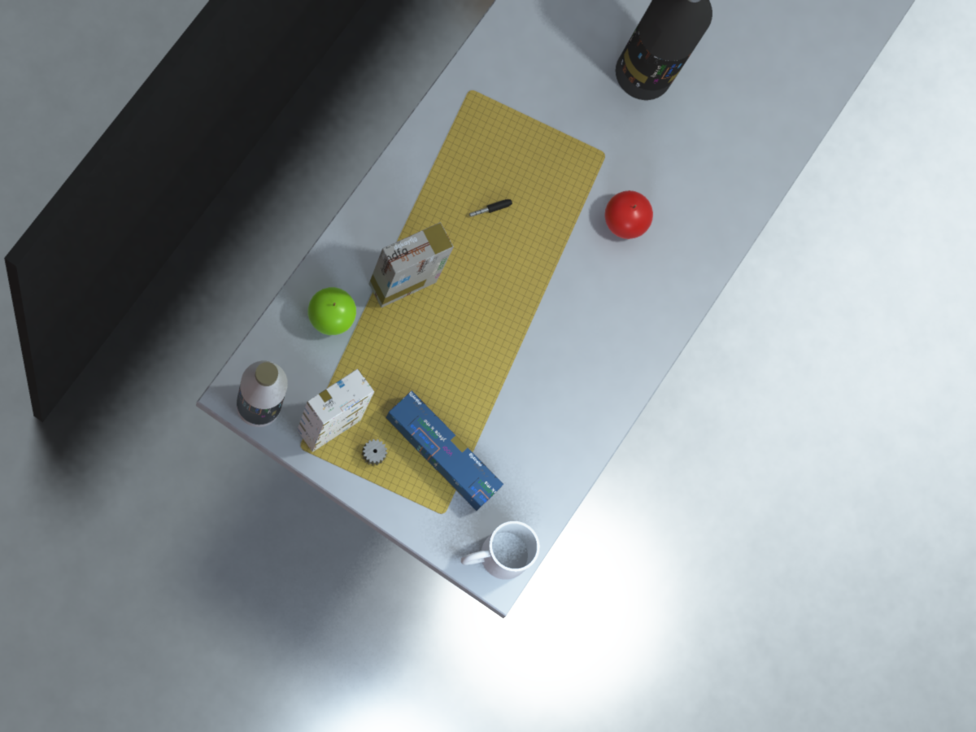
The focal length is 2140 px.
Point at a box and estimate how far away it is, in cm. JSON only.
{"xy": [444, 450], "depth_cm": 299.0}
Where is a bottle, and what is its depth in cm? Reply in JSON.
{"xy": [261, 394], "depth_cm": 285.4}
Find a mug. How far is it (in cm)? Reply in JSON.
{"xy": [507, 551], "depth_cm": 300.7}
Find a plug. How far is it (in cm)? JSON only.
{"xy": [493, 207], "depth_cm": 312.0}
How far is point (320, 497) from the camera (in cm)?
385.9
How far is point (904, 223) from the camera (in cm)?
418.0
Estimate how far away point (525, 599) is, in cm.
387.3
